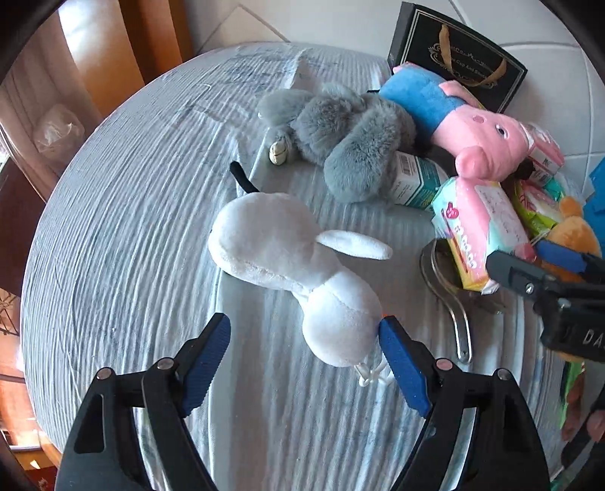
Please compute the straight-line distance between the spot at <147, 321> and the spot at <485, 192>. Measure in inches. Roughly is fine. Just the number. 11
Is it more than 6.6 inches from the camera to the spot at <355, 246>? no
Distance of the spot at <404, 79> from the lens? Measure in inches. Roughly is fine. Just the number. 7
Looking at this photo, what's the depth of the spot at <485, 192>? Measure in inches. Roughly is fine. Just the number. 5
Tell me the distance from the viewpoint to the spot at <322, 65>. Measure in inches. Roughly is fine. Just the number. 13
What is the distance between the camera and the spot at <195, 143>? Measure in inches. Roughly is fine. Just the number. 9
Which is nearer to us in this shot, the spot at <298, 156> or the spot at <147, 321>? spot at <147, 321>
